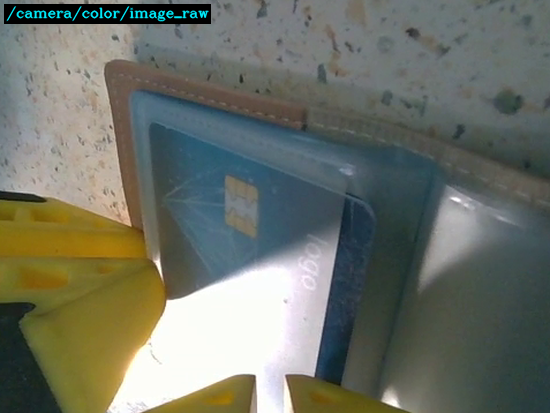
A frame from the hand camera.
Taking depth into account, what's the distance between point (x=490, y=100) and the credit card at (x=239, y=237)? 5.1 cm
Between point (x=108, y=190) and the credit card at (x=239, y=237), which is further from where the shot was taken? point (x=108, y=190)
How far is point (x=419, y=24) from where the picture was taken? 6.8 cm
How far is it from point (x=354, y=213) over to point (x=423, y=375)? 3.4 cm
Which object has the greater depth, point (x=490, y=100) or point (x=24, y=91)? point (x=24, y=91)
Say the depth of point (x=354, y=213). 7.1 cm
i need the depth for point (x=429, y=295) 7.4 cm
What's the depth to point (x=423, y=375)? 8.0 cm
